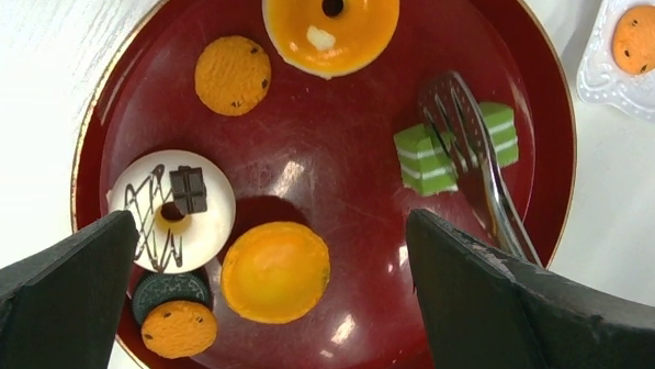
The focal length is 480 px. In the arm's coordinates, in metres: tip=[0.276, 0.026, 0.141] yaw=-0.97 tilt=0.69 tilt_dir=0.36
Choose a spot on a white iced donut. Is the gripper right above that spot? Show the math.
White iced donut: pixel (171, 210)
Spot straight below the gripper: (230, 145)
Error right in the image ≈ -0.034 m
Error up in the image ≈ -0.028 m
Image right, in the arm's axes = (cos(yaw), sin(yaw)) = (cos(-0.97), sin(-0.97)) = (0.565, -0.825)
Image up, in the arm's axes = (-sin(yaw), cos(yaw)) = (0.825, 0.565)
Move = error right * image right + error up * image up = -0.034 * (0.565, -0.825) + (-0.028) * (0.825, 0.565) = (-0.042, 0.012) m
Target = tip + move = (0.276, 0.026) + (-0.042, 0.012) = (0.234, 0.038) m
Length of the move = sqrt((-0.042)^2 + 0.012^2) = 0.044 m
Lined up (within 0.02 m)? 0.044 >= 0.02, so no
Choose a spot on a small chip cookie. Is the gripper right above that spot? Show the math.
Small chip cookie: pixel (233, 76)
Spot straight below the gripper: (230, 145)
Error right in the image ≈ 0.002 m
Error up in the image ≈ 0.040 m
Image right, in the arm's axes = (cos(yaw), sin(yaw)) = (cos(-0.97), sin(-0.97)) = (0.565, -0.825)
Image up, in the arm's axes = (-sin(yaw), cos(yaw)) = (0.825, 0.565)
Move = error right * image right + error up * image up = 0.002 * (0.565, -0.825) + 0.040 * (0.825, 0.565) = (0.034, 0.021) m
Target = tip + move = (0.276, 0.026) + (0.034, 0.021) = (0.310, 0.047) m
Length of the move = sqrt(0.034^2 + 0.021^2) = 0.040 m
Lined up (within 0.02 m)? 0.040 >= 0.02, so no
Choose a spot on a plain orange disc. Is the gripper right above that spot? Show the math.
Plain orange disc: pixel (274, 271)
Spot straight below the gripper: (230, 145)
Error right in the image ≈ 0.020 m
Error up in the image ≈ -0.067 m
Image right, in the arm's axes = (cos(yaw), sin(yaw)) = (cos(-0.97), sin(-0.97)) = (0.565, -0.825)
Image up, in the arm's axes = (-sin(yaw), cos(yaw)) = (0.825, 0.565)
Move = error right * image right + error up * image up = 0.020 * (0.565, -0.825) + (-0.067) * (0.825, 0.565) = (-0.044, -0.054) m
Target = tip + move = (0.276, 0.026) + (-0.044, -0.054) = (0.232, -0.028) m
Length of the move = sqrt((-0.044)^2 + (-0.054)^2) = 0.070 m
Lined up (within 0.02 m)? 0.070 >= 0.02, so no
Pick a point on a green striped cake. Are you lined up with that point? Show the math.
Green striped cake: pixel (409, 158)
Spot straight below the gripper: (230, 145)
Error right in the image ≈ 0.104 m
Error up in the image ≈ -0.009 m
Image right, in the arm's axes = (cos(yaw), sin(yaw)) = (cos(-0.97), sin(-0.97)) = (0.565, -0.825)
Image up, in the arm's axes = (-sin(yaw), cos(yaw)) = (0.825, 0.565)
Move = error right * image right + error up * image up = 0.104 * (0.565, -0.825) + (-0.009) * (0.825, 0.565) = (0.051, -0.091) m
Target = tip + move = (0.276, 0.026) + (0.051, -0.091) = (0.327, -0.065) m
Length of the move = sqrt(0.051^2 + (-0.091)^2) = 0.104 m
Lined up (within 0.02 m)? 0.104 >= 0.02, so no
